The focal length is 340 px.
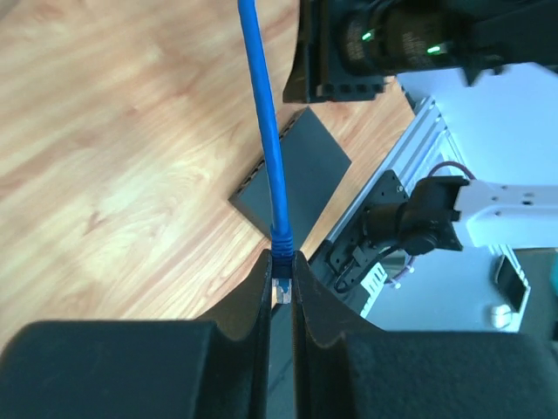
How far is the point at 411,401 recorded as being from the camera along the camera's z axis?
2.9 cm

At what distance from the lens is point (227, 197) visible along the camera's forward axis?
380 mm

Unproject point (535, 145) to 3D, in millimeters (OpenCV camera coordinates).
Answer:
(450, -119, 603)

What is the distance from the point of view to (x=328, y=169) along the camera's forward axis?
0.442 metres

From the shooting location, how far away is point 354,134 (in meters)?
0.514

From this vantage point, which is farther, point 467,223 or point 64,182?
point 467,223

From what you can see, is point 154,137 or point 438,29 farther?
point 154,137

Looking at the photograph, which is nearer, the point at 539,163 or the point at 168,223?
the point at 168,223

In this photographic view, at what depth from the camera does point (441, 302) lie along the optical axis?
0.619 meters

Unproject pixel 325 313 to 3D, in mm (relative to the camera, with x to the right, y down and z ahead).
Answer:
(10, 24, 81)

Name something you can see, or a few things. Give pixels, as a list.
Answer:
- blue cable [266, 131]

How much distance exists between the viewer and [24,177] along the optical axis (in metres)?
0.272

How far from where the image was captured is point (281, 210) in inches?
5.04

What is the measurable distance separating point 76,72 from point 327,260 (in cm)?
34.5

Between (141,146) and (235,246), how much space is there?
143mm

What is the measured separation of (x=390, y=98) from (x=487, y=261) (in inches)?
17.03

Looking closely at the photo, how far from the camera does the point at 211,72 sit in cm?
37.9

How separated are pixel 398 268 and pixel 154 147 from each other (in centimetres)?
40.1
